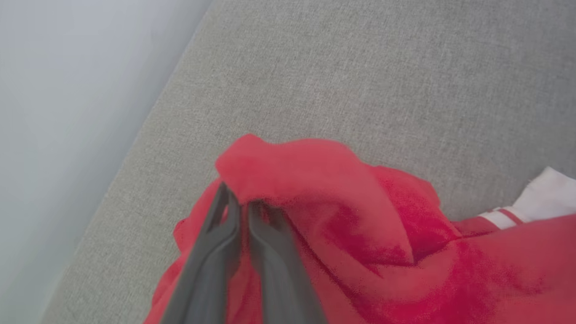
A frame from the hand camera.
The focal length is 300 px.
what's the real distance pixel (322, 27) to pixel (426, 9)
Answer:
8.6 centimeters
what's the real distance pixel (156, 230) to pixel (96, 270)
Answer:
6.7 centimeters
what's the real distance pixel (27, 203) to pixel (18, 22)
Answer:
20.7 centimeters
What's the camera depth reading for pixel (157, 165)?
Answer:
26.5 centimeters
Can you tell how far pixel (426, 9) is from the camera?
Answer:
26.2 centimeters
